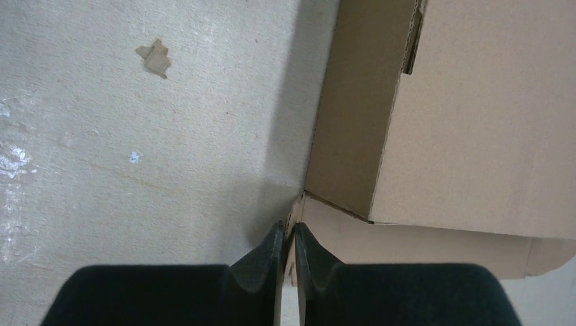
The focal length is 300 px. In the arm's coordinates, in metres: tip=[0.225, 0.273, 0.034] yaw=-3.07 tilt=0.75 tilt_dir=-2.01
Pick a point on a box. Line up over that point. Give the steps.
Box: at (443, 155)
Where the gripper would land: (272, 205)
Error right in the picture ≈ 0.058 m
Error up in the picture ≈ 0.034 m
Picture right, in the arm's axes = (cos(yaw), sin(yaw)) = (cos(-3.07), sin(-3.07)) = (-0.997, -0.072)
Picture up, in the arm's axes = (-sin(yaw), cos(yaw)) = (0.072, -0.997)
Move = error right × picture right + error up × picture up = 0.058 × (-0.997, -0.072) + 0.034 × (0.072, -0.997) = (-0.055, -0.038) m
New position = tip + move = (0.225, 0.273) + (-0.055, -0.038) = (0.170, 0.235) m
Length of the move = √((-0.055)² + (-0.038)²) = 0.067 m
Lined up before moving (within 0.02 m)? 0.067 ≥ 0.02, so no
